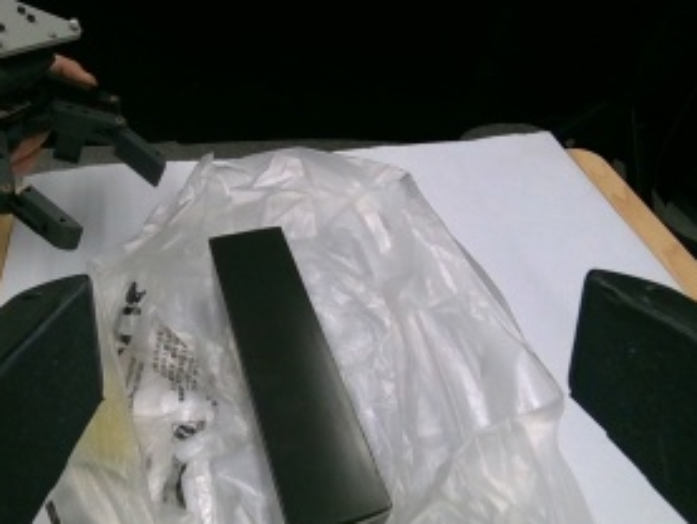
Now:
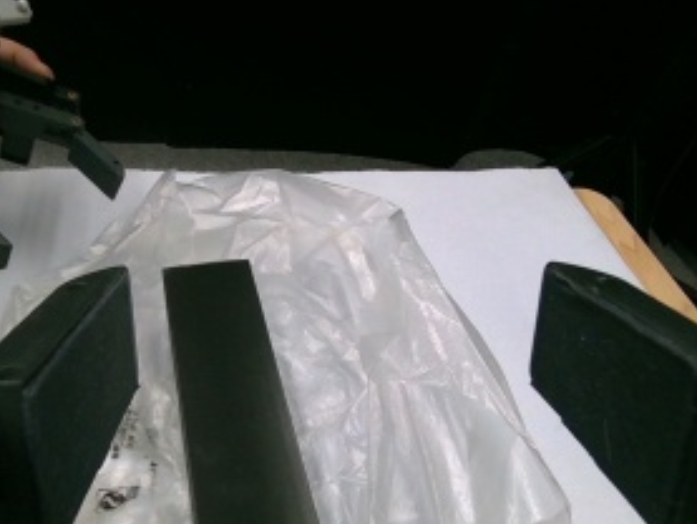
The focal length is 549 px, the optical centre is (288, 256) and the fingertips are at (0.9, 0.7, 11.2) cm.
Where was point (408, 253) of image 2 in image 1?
[418, 207]
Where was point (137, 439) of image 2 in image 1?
[199, 382]
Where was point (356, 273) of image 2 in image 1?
[373, 233]
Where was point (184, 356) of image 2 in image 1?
[236, 307]
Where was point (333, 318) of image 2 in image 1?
[356, 275]
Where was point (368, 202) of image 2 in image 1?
[380, 169]
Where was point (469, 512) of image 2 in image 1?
[485, 423]
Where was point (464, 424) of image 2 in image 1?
[476, 351]
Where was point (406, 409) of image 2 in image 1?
[425, 344]
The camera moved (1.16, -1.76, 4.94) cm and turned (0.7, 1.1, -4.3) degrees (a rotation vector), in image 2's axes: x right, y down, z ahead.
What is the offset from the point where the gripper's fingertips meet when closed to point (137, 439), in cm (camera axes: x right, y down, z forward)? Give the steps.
In image 1: (199, 382)
Lens distortion: small
With the camera's turn undone = (199, 382) rotated by (-0.7, -1.1, 4.3) degrees = (178, 382)
Shift in y = 382 − 439 = -57 px
Pixels from centre = 382 − 256 = 126 px
Depth = (focal length × move down − pixels from centre × move ahead) ÷ shift = (549 × (-1.76) − 126 × 4.94) ÷ (-57) = (-966.24 − 622.44) ÷ (-57) = -1588.68 ÷ (-57) = 27.9 cm
Right of the camera = (x − centre x) × depth ÷ focal length = (137 − 288) × 27.9 ÷ 549 = -7.7 cm
Down from the camera = (y − centre y) × depth ÷ focal length = (439 − 256) × 27.9 ÷ 549 = 9.3 cm
From the fingertips = (right, down, depth) − fingertips = (-7.7, 9.3, 27.9) − (0.9, 0.7, 11.2) = (-8.6, 8.6, 16.7) cm
Is that point where the fingertips would close? no
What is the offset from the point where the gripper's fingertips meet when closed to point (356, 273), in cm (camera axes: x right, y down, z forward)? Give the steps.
In image 1: (373, 233)
Lens distortion: small
With the camera's turn undone = (373, 233) rotated by (-0.7, -1.1, 4.3) degrees = (363, 246)
Shift in y = 246 − 273 = -27 px
Pixels from centre = 246 − 256 = -10 px
Depth = (focal length × move down − pixels from centre × move ahead) ÷ shift = (549 × (-1.76) − (-10) × 4.94) ÷ (-27) = (-966.24 − (-49.4)) ÷ (-27) = -916.84 ÷ (-27) = 34.0 cm
Right of the camera = (x − centre x) × depth ÷ focal length = (356 − 288) × 34.0 ÷ 549 = 4.2 cm
Down from the camera = (y − centre y) × depth ÷ focal length = (273 − 256) × 34.0 ÷ 549 = 1.1 cm
From the fingertips = (right, down, depth) − fingertips = (4.2, 1.1, 34.0) − (0.9, 0.7, 11.2) = (3.3, 0.4, 22.8) cm
Is that point where the fingertips would close? no
